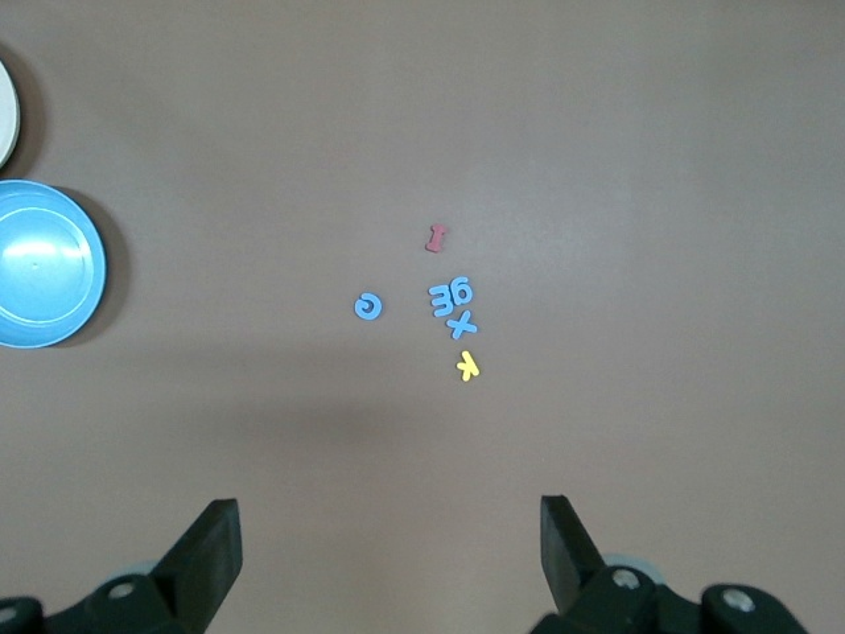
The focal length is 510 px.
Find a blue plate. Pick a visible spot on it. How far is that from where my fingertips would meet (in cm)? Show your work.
Where the fingertips would meet: at (391, 505), depth ~ 16.4 cm
Blue plate: at (50, 247), depth ~ 61.3 cm
Ahead = object depth - fingertip depth = 61.3 - 16.4 = 44.9 cm
Right of the fingertips ~ -44.3 cm
Down from the fingertips ~ -14.6 cm
Total distance = sqrt(ahead**2 + right**2 + down**2) = sqrt(44.9**2 + (-44.3)**2 + (-14.6)**2) = 64.7 cm
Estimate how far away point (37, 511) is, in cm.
64.7
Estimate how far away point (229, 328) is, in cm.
62.8
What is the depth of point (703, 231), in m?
0.615
